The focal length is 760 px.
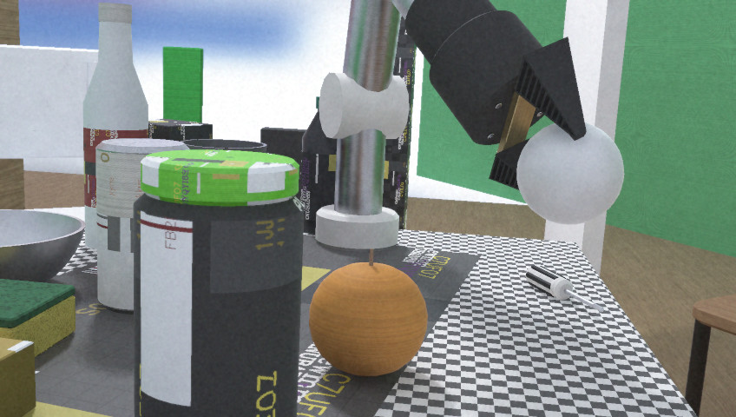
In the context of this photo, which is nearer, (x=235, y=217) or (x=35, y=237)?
(x=235, y=217)

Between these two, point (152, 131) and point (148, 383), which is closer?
point (148, 383)

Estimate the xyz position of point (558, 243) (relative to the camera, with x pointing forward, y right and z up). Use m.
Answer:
(0.867, 0.216, -0.040)

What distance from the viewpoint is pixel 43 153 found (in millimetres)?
1840

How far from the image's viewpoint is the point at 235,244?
0.30m

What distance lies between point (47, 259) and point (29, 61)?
4.602 ft

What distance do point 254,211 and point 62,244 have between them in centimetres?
32.2

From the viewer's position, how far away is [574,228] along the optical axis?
1.77m

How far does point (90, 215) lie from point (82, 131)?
1.24 metres

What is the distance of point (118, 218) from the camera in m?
0.54

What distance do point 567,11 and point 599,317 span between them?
1718mm

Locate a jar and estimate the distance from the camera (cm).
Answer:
(217, 285), 30.0 cm

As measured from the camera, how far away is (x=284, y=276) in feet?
1.04

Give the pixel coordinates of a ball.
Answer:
[570, 175]

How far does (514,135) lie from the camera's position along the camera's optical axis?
0.54m

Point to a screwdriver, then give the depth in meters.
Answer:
(555, 285), 0.641 meters

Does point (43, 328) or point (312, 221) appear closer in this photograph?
point (43, 328)

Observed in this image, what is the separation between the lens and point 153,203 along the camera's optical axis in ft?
1.00

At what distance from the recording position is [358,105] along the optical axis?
0.75 metres

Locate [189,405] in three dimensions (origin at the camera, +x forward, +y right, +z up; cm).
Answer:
(30.9, -7.2, -8.0)
